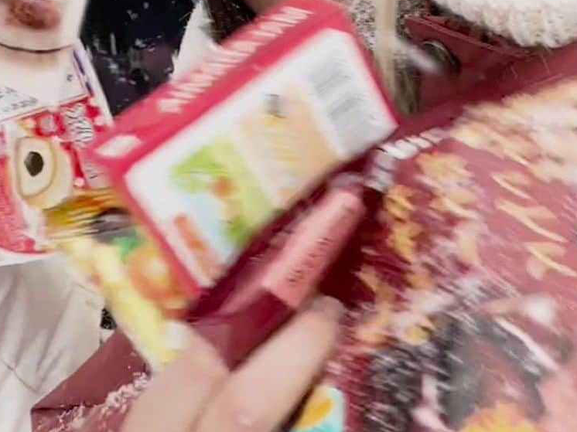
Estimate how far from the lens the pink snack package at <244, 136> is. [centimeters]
55 centimeters
